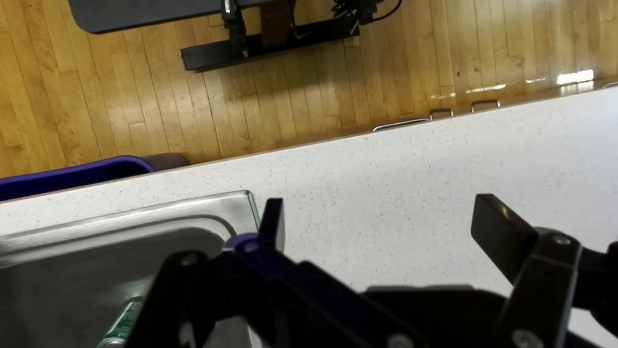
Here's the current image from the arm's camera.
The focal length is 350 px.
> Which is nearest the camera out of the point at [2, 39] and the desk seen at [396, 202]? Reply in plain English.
Comparing the point at [2, 39] and the desk seen at [396, 202], the smaller distance from the camera belongs to the desk seen at [396, 202].
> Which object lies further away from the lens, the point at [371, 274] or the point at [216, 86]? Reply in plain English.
Between the point at [371, 274] and the point at [216, 86], the greater distance from the camera belongs to the point at [216, 86].
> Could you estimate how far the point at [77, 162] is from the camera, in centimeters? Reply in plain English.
The camera sees the point at [77, 162] at a depth of 125.7 cm.
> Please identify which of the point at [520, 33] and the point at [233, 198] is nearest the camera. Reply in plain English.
Of the point at [520, 33] and the point at [233, 198], the camera is closer to the point at [233, 198].
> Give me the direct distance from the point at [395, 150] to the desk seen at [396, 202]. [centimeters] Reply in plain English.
The distance of the point at [395, 150] from the desk seen at [396, 202] is about 7.4 cm.
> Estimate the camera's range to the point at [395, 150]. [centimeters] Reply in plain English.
Measured from the camera, the point at [395, 150] is 48.6 cm away.
